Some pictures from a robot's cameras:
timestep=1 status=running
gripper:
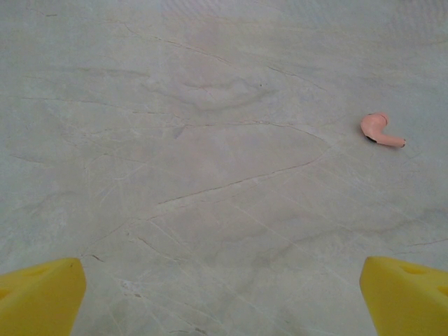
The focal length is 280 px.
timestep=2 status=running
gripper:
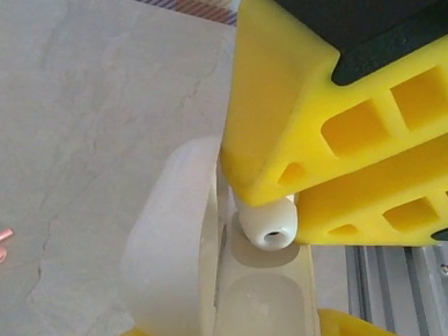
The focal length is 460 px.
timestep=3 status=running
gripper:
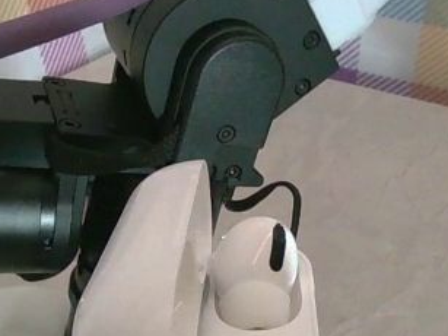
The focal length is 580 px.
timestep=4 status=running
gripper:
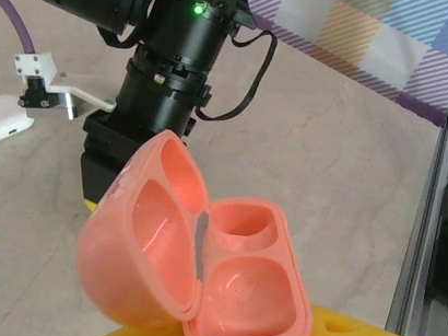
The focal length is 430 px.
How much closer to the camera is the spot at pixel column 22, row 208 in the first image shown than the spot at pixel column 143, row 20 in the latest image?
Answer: 150 millimetres
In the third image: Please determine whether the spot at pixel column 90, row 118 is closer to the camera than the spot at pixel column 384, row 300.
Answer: yes
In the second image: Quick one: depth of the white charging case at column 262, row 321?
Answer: 78 millimetres
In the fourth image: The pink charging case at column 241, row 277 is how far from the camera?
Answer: 75 millimetres
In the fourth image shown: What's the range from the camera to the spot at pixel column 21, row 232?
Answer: 353 millimetres
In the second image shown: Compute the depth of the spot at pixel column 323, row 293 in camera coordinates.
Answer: 363 millimetres
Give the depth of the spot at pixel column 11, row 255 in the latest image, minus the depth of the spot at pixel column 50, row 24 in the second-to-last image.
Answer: 179 millimetres
